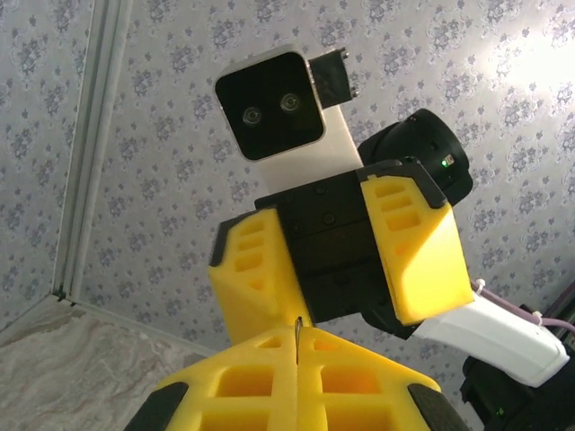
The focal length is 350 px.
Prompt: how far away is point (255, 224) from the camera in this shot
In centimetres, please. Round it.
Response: Its depth is about 15 centimetres.

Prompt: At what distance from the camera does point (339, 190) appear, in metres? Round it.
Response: Roughly 0.17 metres.

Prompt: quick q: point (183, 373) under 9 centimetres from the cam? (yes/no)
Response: yes

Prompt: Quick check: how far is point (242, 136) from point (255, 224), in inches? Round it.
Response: 2 inches or so.

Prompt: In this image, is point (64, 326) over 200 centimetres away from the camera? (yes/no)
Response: no

